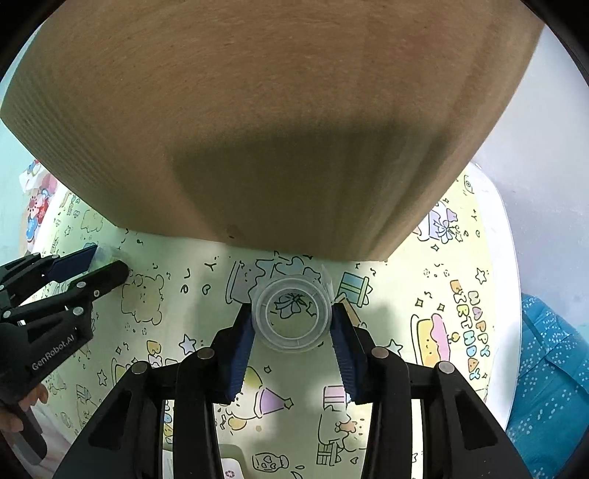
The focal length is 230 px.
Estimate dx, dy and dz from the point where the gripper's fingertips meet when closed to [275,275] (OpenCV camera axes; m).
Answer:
(-0.012, -0.020, 0.015)

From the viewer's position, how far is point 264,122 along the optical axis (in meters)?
0.06

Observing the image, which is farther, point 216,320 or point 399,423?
point 216,320

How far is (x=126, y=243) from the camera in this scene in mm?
164

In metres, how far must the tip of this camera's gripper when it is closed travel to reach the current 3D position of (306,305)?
0.01

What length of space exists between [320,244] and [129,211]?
13.3 centimetres

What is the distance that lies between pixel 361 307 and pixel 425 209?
0.07m

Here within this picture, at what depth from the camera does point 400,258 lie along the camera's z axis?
141 mm

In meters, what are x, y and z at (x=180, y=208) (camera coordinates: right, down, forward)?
(-0.061, -0.022, 0.113)

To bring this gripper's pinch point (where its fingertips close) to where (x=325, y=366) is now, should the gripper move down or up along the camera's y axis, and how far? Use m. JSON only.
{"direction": "down", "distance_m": 0.033}

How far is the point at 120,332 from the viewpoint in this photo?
13.6cm

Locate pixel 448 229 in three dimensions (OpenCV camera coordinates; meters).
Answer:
(0.120, -0.015, 0.143)

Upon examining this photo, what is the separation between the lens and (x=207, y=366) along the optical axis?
2.73 inches

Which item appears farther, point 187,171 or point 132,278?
point 132,278

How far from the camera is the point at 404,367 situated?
0.07 meters

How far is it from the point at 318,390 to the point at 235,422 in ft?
0.19

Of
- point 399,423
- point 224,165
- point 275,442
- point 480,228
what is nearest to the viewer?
point 399,423

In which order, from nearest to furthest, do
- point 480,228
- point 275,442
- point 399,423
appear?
point 399,423 < point 275,442 < point 480,228

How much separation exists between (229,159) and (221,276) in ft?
0.30

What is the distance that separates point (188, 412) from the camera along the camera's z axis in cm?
4.7

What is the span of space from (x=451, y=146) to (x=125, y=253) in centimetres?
22.6

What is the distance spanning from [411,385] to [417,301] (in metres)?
0.08

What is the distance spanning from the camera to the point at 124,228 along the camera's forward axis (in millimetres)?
169

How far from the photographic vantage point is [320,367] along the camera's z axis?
0.397 ft

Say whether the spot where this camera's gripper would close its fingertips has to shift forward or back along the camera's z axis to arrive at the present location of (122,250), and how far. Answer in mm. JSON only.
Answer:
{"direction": "forward", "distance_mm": 33}

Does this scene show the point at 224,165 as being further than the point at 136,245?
No

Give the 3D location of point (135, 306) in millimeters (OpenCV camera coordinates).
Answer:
(-123, 45, 143)
